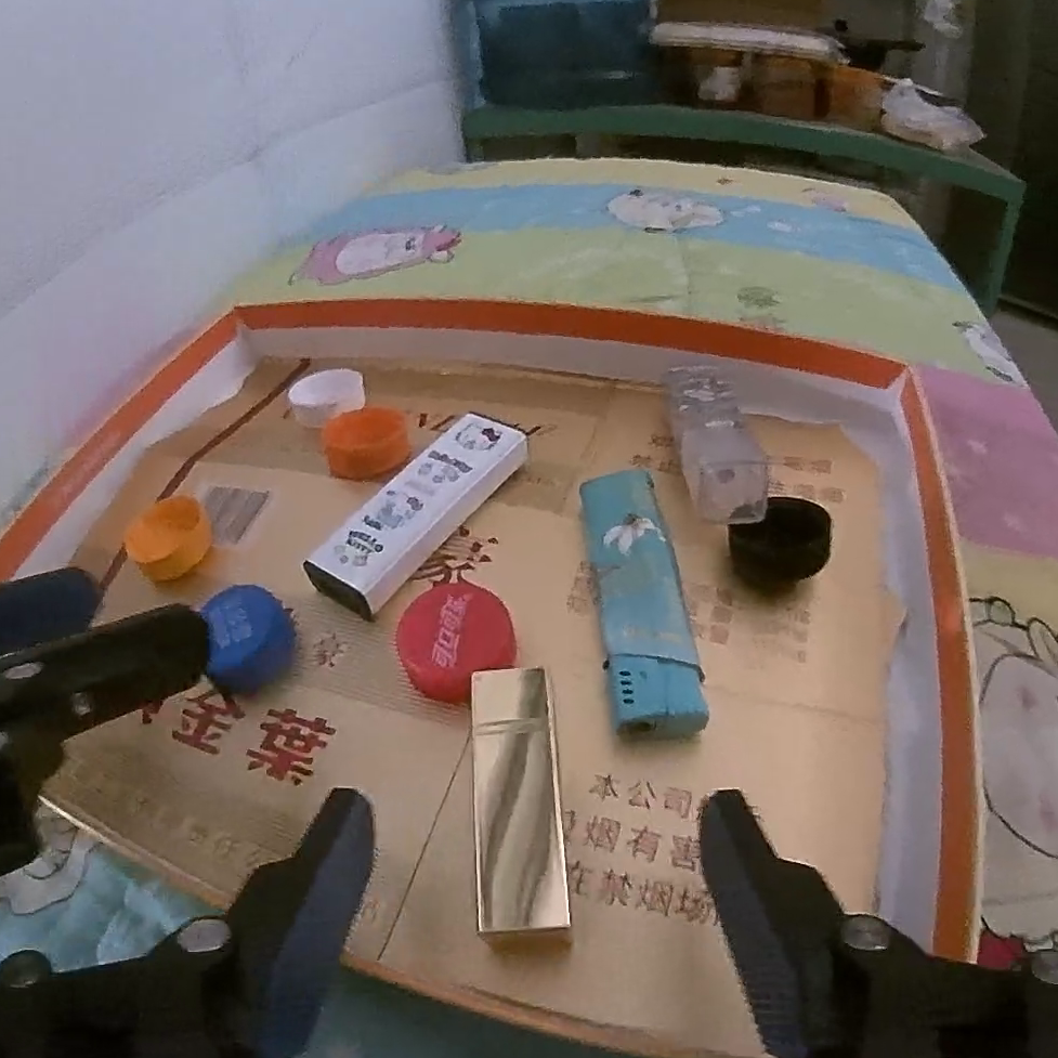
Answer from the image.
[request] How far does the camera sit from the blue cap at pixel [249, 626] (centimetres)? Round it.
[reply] 17 cm.
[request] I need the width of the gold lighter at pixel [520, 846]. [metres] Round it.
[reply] 0.02 m.
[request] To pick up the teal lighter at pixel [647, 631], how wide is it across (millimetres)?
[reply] 21 mm.
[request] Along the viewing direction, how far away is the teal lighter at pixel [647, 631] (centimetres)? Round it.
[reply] 16 cm.
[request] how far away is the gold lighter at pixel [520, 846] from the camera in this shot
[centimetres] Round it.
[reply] 13 cm.
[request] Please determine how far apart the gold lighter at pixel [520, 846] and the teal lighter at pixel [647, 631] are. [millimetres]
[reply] 61 mm.
